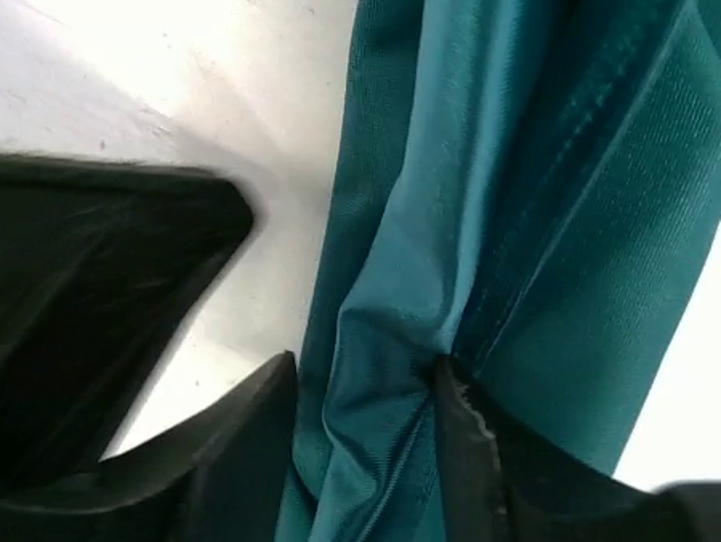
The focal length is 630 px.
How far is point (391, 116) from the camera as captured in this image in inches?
4.99

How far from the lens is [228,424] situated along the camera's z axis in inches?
3.89

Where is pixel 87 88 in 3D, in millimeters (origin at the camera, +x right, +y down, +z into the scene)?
(-65, -43, 154)

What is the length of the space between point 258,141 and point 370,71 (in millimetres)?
34

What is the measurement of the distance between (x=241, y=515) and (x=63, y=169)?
0.204 feet

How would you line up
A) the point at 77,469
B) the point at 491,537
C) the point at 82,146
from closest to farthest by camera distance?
the point at 491,537
the point at 77,469
the point at 82,146

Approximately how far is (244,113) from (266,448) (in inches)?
2.94

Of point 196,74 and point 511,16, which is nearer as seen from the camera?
point 511,16

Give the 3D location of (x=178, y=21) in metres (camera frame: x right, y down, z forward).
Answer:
(-0.040, -0.055, 0.142)

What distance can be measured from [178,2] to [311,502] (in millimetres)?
125

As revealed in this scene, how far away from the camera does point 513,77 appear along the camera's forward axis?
0.109m

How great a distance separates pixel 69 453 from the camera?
99 millimetres

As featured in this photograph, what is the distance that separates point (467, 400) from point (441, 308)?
20mm

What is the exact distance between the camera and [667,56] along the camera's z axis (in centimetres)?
10.6

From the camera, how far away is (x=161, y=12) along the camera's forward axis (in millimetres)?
142

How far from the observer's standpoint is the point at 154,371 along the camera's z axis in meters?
0.116

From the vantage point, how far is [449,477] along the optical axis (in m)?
0.120

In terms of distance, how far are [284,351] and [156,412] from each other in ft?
0.181

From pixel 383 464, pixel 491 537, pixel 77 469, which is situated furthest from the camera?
pixel 383 464

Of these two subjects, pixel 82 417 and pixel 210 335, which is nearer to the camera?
pixel 82 417

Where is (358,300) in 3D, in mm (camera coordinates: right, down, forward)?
(0, 6, 131)

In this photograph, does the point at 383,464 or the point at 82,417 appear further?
the point at 383,464

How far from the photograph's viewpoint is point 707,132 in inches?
4.22
